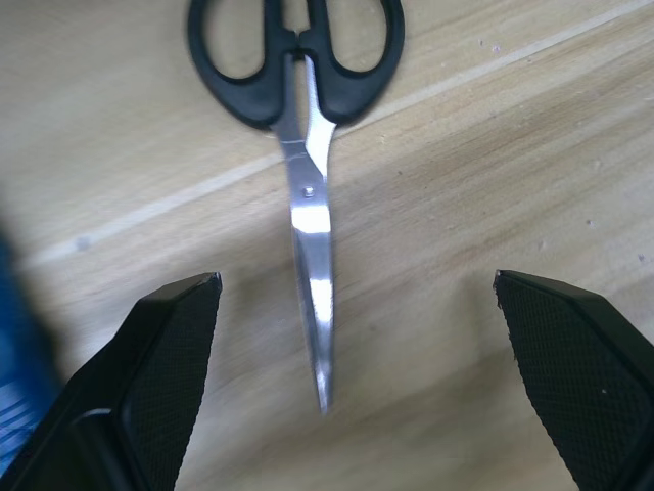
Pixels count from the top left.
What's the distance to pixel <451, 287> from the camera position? 4.9 inches
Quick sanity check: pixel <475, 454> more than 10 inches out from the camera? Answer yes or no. No
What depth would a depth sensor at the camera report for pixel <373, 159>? 5.0 inches
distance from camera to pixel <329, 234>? 4.8 inches
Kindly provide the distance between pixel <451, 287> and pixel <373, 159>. 1.8 inches
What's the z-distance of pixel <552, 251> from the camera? 5.0 inches
